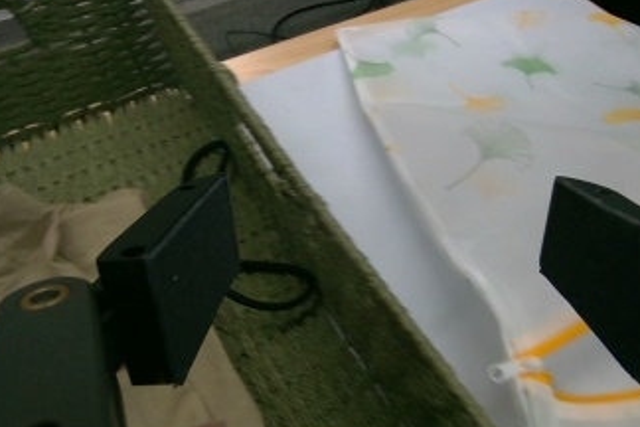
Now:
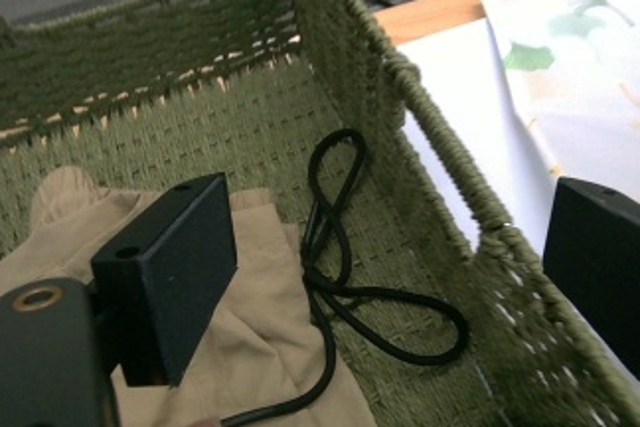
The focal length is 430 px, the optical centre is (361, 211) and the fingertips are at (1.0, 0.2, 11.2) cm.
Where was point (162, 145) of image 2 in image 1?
[51, 169]
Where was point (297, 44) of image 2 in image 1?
[174, 79]
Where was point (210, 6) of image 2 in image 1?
[87, 50]
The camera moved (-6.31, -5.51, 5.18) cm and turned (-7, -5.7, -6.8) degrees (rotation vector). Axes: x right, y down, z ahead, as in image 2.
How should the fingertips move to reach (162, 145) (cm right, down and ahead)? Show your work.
Same point in image 1: (51, 169)
Lens distortion: small
Corrected for the turn = (51, 169) rotated by (7, 5.7, 6.8) degrees = (115, 87)
Shift in y = 87 - 145 = -58 px
Pixels from centre = 87 - 211 = -124 px
Depth = (focal length * move down - pixels from centre * move ahead) / shift = (430 * (-5.51) - (-124) * 5.18) / (-58) = (-2369.3 - (-642.32)) / (-58) = -1726.98 / (-58) = 29.8 cm
Right of the camera = (x - centre x) * depth / focal length = (162 - 361) * 29.8 / 430 = -13.8 cm
Down from the camera = (y - centre y) * depth / focal length = (145 - 211) * 29.8 / 430 = -4.6 cm
Offset = (right, down, depth) - fingertips = (-13.8, -4.6, 29.8) - (1.0, 0.2, 11.2) = (-14.8, -4.8, 18.6) cm
Would closing now pinch that exact spot? no
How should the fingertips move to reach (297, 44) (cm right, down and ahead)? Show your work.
Same point in image 1: (174, 79)
Lens distortion: small
Corrected for the turn = (174, 79) rotated by (7, 5.7, 6.8) degrees = (235, 6)
Shift in x = 235 - 297 = -62 px
Pixels from centre = 235 - 361 = -126 px
Depth = (focal length * move right - pixels from centre * move ahead) / shift = (430 * (-6.31) - (-126) * 5.18) / (-62) = (-2713.3 - (-652.68)) / (-62) = -2060.62 / (-62) = 33.2 cm
Right of the camera = (x - centre x) * depth / focal length = (297 - 361) * 33.2 / 430 = -4.9 cm
Down from the camera = (y - centre y) * depth / focal length = (44 - 211) * 33.2 / 430 = -12.9 cm
Offset = (right, down, depth) - fingertips = (-4.9, -12.9, 33.2) - (1.0, 0.2, 11.2) = (-5.9, -13.1, 22.0) cm
Would closing now pinch that exact spot? no
